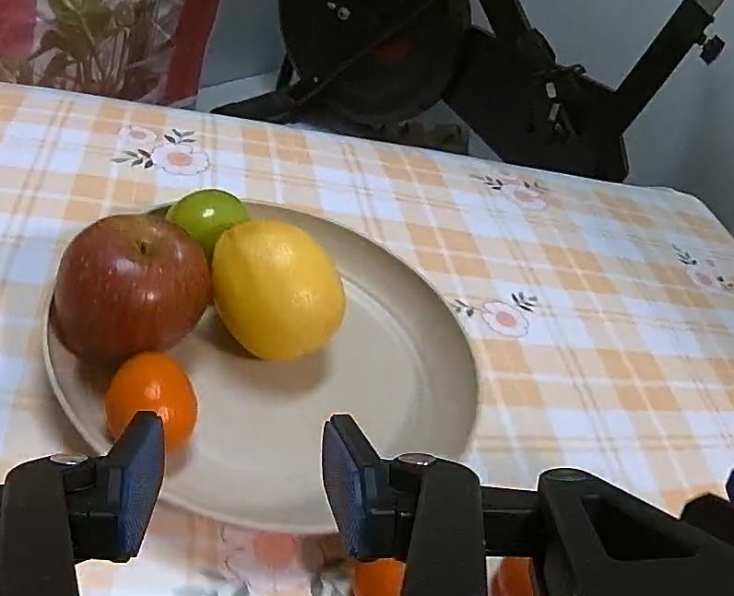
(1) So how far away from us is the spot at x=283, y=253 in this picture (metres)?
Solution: That's 0.289 metres.
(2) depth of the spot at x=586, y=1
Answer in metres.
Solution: That's 1.362 metres.
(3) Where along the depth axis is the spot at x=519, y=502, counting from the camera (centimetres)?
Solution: The camera is 10.2 centimetres from the spot at x=519, y=502.
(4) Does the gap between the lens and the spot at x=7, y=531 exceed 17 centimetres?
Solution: No
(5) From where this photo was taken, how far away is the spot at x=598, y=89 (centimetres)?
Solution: I'd estimate 117.1 centimetres.
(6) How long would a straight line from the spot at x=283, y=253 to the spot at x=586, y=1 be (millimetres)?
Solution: That's roughly 1348 millimetres.
